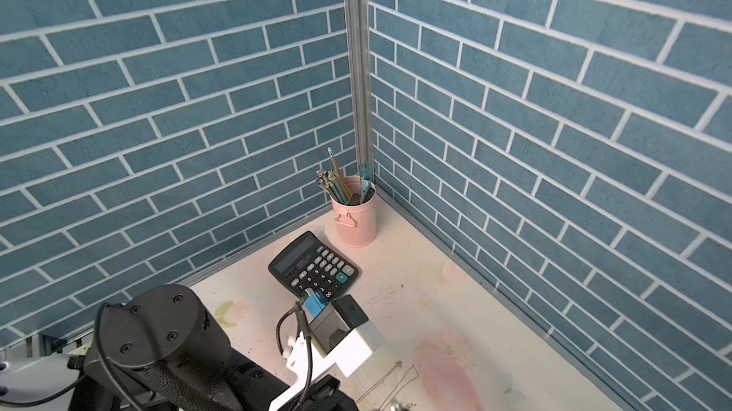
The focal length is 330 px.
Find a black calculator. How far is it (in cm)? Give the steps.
Pixel: (308, 266)
Opposite edges: (294, 293), (331, 249)
Span in the image = sqrt((331 - 294)**2 + (293 - 249)**2) = 57 px
Real span ~ 11.4 cm
Depth = focal length * real span / span in the image = 330 * 11.4 / 57 = 66.0 cm
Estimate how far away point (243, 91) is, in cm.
58.3
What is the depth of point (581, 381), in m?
0.543
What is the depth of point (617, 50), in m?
0.341
